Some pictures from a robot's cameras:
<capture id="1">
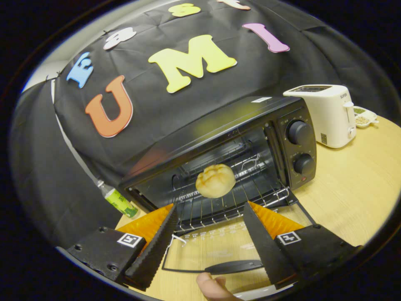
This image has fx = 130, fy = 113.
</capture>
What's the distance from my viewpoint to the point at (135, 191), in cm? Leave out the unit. 20.5
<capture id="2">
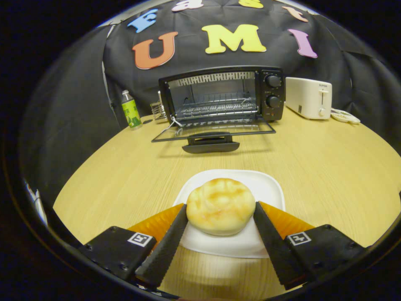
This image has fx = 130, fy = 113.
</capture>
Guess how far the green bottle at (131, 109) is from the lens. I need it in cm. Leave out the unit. 49.9
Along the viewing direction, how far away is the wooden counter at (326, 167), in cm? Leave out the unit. 15.6
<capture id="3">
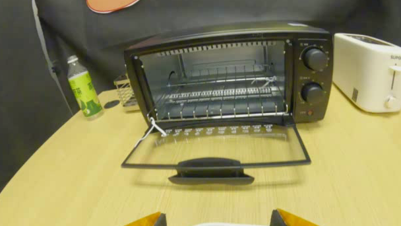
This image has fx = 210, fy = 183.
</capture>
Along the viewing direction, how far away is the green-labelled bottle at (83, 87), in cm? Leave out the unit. 50.3
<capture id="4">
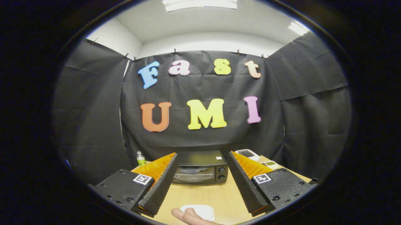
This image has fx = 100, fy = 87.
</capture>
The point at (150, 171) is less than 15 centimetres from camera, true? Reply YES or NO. YES.
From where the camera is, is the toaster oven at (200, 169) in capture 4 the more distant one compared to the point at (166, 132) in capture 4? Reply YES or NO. NO.
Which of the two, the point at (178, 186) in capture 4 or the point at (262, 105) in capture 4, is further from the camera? point at (262, 105) in capture 4
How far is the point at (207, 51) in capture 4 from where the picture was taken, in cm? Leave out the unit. 105.4
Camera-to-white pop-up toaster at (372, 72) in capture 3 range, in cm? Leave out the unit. 30.0
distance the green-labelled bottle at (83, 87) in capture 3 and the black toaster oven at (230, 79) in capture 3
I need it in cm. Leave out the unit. 38.6
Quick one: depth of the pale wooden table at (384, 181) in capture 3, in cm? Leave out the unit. 19.4
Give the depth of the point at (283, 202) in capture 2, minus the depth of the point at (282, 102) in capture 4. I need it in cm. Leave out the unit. -78.7
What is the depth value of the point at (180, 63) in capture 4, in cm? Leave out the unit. 99.1
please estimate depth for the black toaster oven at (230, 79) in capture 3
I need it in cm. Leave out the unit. 50.6
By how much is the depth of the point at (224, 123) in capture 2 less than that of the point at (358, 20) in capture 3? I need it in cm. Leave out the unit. 16.8
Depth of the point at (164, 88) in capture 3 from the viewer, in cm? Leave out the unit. 46.0
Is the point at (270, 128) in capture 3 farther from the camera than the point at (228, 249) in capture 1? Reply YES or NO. YES.
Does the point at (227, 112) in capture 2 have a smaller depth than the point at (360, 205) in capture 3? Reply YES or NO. NO.
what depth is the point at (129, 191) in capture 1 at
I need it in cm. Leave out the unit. 20.1
